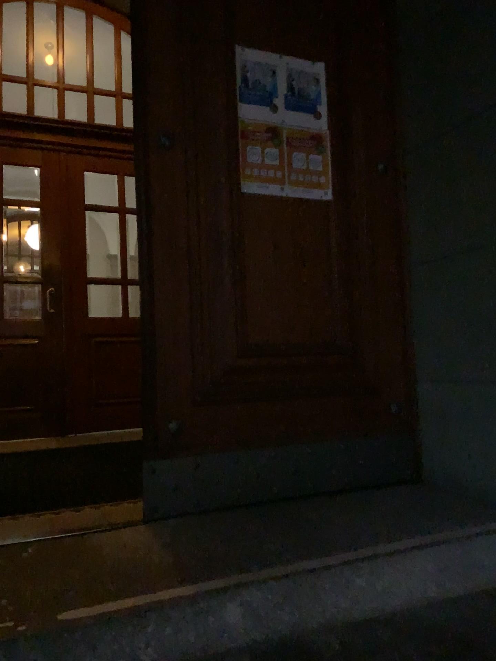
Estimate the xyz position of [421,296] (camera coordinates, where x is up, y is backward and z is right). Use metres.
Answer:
(0.12, -2.39, 0.76)

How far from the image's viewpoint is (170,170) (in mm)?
2086

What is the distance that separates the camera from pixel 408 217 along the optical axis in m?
2.47

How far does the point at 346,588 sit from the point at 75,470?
209cm

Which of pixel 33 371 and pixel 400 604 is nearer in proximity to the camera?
pixel 400 604

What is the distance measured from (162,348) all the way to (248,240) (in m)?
0.56

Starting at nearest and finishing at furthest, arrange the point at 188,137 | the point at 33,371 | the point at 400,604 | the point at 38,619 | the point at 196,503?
the point at 38,619
the point at 400,604
the point at 196,503
the point at 188,137
the point at 33,371

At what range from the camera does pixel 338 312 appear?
2324 millimetres

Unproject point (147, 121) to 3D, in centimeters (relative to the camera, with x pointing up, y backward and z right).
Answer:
(75, -204, -37)

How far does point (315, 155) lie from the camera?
2.34 meters

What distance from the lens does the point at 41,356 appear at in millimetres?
4922

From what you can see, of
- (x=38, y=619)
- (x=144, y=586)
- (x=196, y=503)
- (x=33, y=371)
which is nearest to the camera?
(x=38, y=619)

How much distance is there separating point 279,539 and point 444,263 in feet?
4.25

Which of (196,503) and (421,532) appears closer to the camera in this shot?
(421,532)

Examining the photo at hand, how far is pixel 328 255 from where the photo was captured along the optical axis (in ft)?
7.61

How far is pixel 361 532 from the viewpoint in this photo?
1711 mm

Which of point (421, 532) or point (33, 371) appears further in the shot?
point (33, 371)

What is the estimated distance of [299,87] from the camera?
234cm

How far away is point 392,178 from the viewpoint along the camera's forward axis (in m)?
2.51

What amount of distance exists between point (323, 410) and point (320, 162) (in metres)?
1.05

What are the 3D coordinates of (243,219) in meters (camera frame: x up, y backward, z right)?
(0.42, -2.19, -0.02)

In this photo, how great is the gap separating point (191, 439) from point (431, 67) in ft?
5.98

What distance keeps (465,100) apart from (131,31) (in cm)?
130
